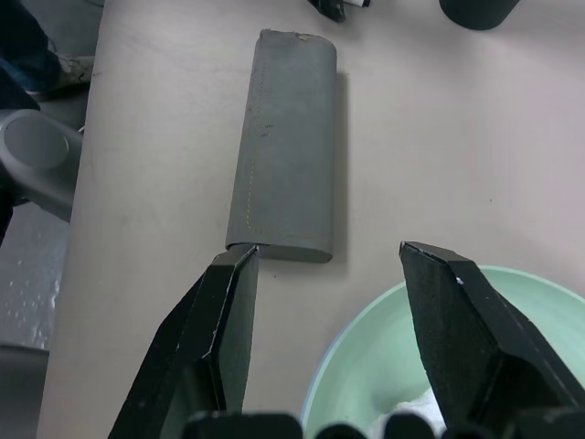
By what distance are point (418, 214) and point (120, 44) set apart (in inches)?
9.29

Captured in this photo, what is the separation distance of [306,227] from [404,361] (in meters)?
0.086

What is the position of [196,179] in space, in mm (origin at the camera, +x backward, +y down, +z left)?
(-219, -25, 56)

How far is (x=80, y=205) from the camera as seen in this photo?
8.08 inches

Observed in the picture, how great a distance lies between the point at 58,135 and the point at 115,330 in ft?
0.839

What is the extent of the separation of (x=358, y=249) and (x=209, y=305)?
0.505 feet

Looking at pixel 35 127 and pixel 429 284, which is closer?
pixel 429 284

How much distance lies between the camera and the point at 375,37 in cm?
27.1

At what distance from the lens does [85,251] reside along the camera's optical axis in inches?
7.79

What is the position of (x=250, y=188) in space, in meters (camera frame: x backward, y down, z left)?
(-0.198, -0.017, 0.021)

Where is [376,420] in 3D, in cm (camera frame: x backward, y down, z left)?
(-17.3, 9.7, -4.2)

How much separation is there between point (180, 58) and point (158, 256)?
14.3 centimetres

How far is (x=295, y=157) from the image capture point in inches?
8.12

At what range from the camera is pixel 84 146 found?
8.60 inches

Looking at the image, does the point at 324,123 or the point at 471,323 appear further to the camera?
the point at 324,123

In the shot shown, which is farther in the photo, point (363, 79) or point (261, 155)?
point (363, 79)

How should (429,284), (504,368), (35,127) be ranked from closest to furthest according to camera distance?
(504,368), (429,284), (35,127)

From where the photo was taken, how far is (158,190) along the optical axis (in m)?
0.215

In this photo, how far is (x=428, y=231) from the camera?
0.219 meters

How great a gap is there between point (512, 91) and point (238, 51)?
0.675 ft

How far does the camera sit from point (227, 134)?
0.232 m

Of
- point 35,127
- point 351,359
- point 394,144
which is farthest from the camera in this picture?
point 35,127

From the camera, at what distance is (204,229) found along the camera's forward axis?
208 mm
